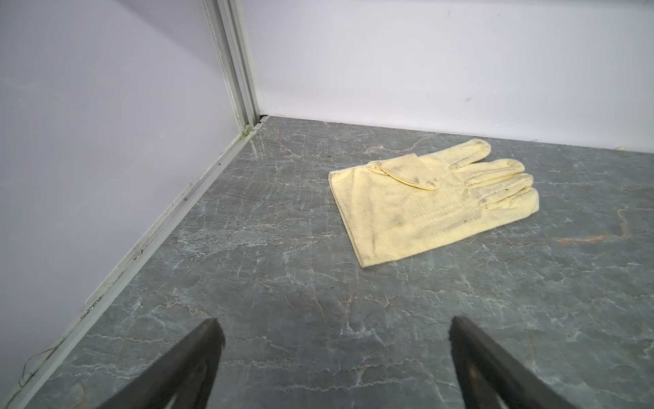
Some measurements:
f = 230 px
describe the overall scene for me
A single pale yellow work glove lies flat on a grey, veined marble-look surface, its fingers pointing right. White panels enclose the left and back, meeting at a corner with a metal-looking strip. Two dark, blurry gripper fingers show at the bottom of the frame.
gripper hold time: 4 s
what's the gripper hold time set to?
The gripper hold time is 4 s.
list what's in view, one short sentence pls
A pale yellow glove on a grey marble-look surface, white panels behind and to the left, and two dark gripper fingers at the bottom edge.
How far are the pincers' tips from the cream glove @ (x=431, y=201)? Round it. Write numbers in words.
twenty-two centimetres
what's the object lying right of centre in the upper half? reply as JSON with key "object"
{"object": "glove"}
